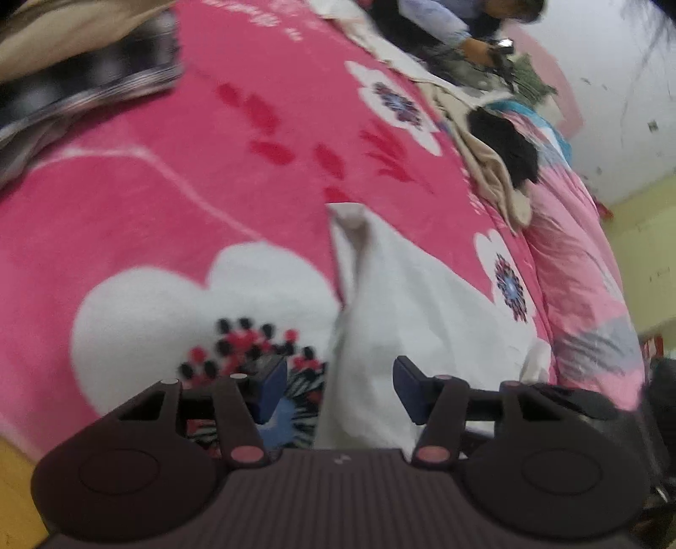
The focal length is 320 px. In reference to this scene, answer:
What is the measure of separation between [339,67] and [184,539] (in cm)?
56.9

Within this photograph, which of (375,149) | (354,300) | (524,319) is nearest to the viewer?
(354,300)

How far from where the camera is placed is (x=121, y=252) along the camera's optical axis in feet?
0.501

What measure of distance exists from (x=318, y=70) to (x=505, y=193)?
0.446 m

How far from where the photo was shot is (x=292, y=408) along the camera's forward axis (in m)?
0.196

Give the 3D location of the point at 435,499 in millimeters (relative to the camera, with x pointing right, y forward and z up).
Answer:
(17, 47, -38)

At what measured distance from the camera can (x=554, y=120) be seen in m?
1.347

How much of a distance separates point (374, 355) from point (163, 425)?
192 mm

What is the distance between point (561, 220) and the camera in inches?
25.22

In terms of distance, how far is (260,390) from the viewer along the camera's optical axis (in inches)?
3.87

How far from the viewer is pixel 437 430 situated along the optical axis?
0.226ft

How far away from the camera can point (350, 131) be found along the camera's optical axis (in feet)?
1.201

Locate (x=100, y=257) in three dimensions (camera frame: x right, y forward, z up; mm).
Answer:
(-141, 142, 19)

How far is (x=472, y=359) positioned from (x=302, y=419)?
229 millimetres

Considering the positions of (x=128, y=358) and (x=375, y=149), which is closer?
(x=128, y=358)

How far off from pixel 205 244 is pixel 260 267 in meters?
0.043

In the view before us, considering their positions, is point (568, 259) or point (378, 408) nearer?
point (378, 408)

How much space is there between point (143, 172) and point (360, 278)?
0.195 m

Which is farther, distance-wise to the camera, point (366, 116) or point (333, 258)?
point (366, 116)

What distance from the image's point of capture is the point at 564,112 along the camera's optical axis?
130.7cm

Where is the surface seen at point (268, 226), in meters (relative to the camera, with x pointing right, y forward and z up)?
(-0.058, 0.234, 0.049)

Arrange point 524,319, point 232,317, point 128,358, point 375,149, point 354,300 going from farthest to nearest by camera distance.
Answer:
point 524,319 > point 375,149 > point 354,300 > point 232,317 > point 128,358

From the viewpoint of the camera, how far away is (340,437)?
0.651 feet
